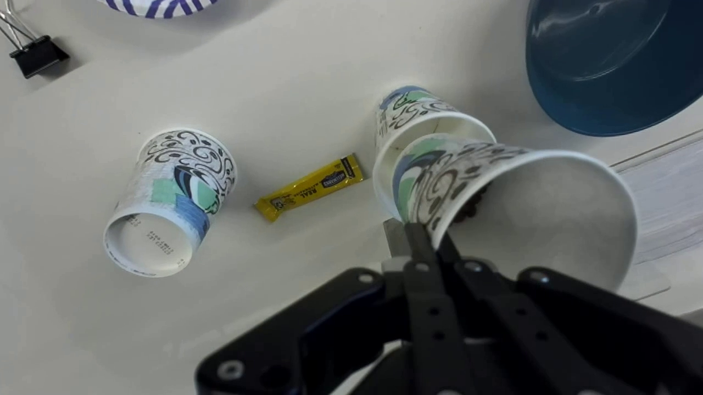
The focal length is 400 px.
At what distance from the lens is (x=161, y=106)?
1.132 ft

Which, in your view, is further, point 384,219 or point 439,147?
point 384,219

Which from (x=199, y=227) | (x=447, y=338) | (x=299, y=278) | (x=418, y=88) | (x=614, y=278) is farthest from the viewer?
(x=299, y=278)

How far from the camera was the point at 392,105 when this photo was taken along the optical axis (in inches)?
12.33

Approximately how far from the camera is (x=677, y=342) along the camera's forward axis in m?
0.09

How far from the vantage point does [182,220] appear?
283 mm

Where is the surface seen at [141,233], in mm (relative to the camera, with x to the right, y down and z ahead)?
(-152, 24, 288)

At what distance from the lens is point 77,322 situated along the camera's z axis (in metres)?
0.47

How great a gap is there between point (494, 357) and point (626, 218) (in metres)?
0.10

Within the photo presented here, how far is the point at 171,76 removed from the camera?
33.2 cm

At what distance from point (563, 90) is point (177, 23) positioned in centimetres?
32.6

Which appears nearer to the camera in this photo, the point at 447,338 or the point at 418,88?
the point at 447,338

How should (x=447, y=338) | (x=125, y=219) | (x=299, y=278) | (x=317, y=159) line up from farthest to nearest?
(x=299, y=278)
(x=317, y=159)
(x=125, y=219)
(x=447, y=338)

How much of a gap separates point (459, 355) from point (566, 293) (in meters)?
0.05

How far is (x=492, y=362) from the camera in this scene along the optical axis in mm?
90

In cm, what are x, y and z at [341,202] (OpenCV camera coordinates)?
(-1.3, 0.2, 41.8)

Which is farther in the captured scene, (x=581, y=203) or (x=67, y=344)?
(x=67, y=344)

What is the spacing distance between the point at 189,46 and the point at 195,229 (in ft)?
0.48

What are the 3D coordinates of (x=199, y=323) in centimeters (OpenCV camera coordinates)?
(-19.0, 15.2, 49.3)

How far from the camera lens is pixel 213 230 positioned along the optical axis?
42.1cm

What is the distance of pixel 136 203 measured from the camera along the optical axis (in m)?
0.27

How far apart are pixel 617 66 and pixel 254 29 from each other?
12.57 inches

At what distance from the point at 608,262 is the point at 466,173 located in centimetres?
7.0
